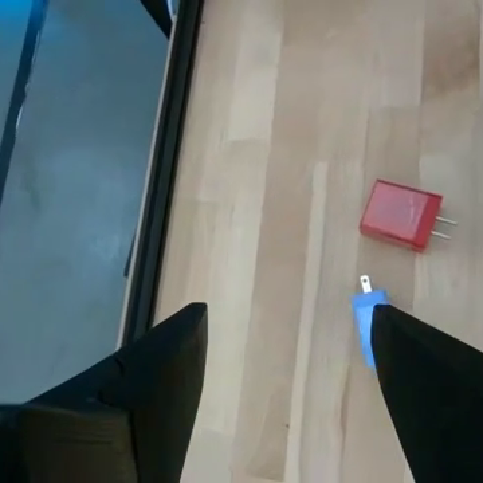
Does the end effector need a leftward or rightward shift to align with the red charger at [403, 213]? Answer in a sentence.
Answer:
Relative to my fingers, the red charger at [403, 213] is on my right.
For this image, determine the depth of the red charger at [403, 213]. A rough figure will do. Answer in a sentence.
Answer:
The camera sees the red charger at [403, 213] at a depth of 36 centimetres.
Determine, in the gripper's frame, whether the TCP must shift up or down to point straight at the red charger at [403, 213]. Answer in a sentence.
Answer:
For pointing at the red charger at [403, 213], the required vertical shift in the end effector's frame is down.
